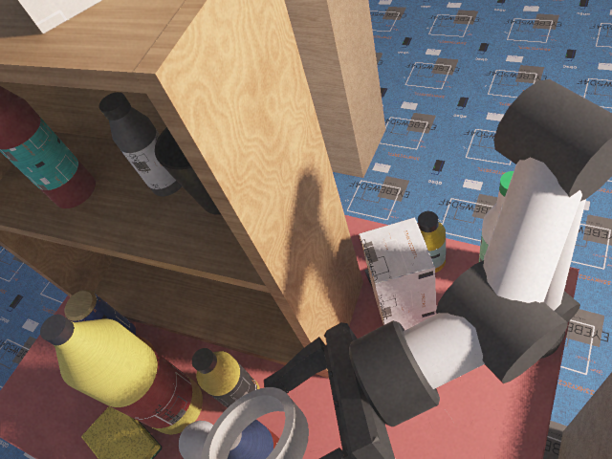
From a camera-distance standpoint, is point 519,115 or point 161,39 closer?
point 161,39

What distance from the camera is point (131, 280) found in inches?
36.69

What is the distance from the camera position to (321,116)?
1.918 metres

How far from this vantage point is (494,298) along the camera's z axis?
0.370 metres

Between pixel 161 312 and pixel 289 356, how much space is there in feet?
0.828

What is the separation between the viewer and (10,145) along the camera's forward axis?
0.568 meters

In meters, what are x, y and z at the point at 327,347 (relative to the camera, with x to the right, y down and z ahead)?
(0.019, 0.106, 0.453)

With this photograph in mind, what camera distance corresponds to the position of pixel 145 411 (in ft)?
2.213

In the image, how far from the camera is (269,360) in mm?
798

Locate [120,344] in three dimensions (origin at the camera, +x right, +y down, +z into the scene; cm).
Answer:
(-22.0, 13.6, 59.6)

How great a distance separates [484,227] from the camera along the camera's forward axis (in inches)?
27.11

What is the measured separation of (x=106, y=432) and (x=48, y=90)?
507mm

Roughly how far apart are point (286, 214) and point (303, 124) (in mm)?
93

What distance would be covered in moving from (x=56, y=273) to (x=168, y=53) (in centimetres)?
66.6

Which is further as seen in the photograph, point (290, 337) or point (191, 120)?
point (290, 337)

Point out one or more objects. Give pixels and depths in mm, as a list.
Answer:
- sponge (120,437): 759 mm
- bottle (123,372): 599 mm
- ball (194,439): 699 mm

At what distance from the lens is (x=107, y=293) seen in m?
0.928
